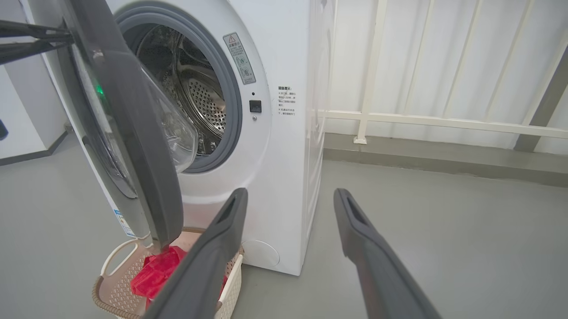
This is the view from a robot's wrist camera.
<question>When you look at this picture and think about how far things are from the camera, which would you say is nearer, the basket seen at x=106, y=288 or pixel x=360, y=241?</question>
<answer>Pixel x=360, y=241</answer>
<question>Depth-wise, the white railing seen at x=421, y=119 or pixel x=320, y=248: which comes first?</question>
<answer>Pixel x=320, y=248</answer>
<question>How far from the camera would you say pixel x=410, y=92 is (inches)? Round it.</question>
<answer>Approx. 44 in</answer>
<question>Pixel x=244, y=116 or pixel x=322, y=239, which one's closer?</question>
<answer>Pixel x=244, y=116</answer>
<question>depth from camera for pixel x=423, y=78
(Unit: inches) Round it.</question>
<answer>Approx. 43 in</answer>
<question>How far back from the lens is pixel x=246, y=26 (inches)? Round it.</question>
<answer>Approx. 13 in</answer>
